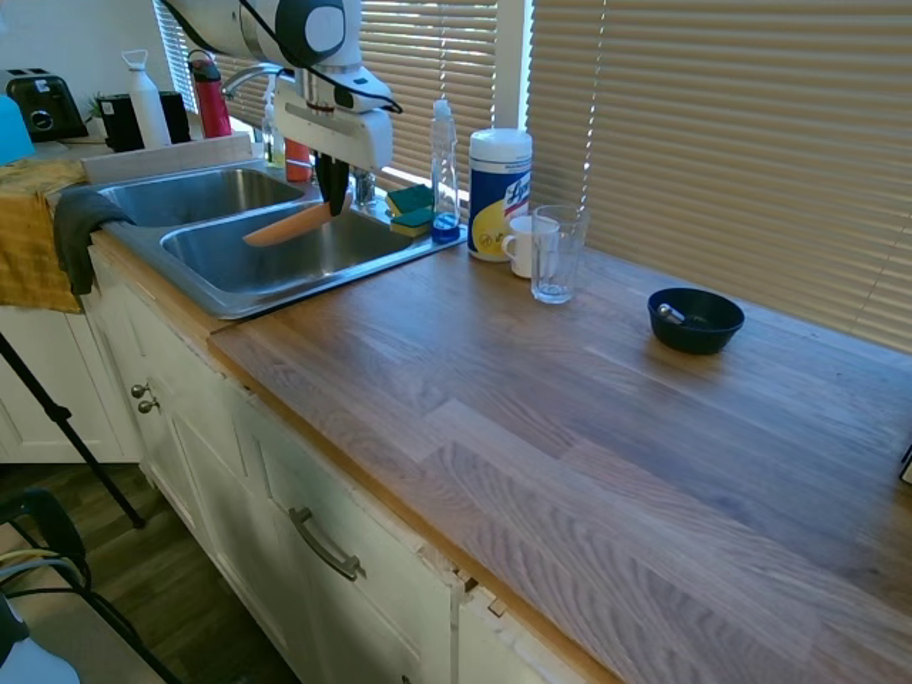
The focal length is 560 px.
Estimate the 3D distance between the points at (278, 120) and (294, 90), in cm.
6.2
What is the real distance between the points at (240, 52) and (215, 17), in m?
0.039
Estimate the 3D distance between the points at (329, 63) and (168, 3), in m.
0.177
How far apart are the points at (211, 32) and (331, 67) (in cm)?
13.5
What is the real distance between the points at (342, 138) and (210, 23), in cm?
19.5
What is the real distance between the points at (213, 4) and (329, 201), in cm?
29.0
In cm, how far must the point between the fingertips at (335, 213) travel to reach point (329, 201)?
2.3
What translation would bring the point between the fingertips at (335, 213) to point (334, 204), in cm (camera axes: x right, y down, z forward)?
0.3, -0.7, -2.3
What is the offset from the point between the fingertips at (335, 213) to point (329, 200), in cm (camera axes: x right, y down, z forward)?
-0.4, -1.4, -2.0
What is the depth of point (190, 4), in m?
0.600
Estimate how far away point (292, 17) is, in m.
0.576
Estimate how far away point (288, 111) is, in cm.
78.4
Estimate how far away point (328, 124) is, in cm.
75.3
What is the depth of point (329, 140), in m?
0.762
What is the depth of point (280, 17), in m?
0.572
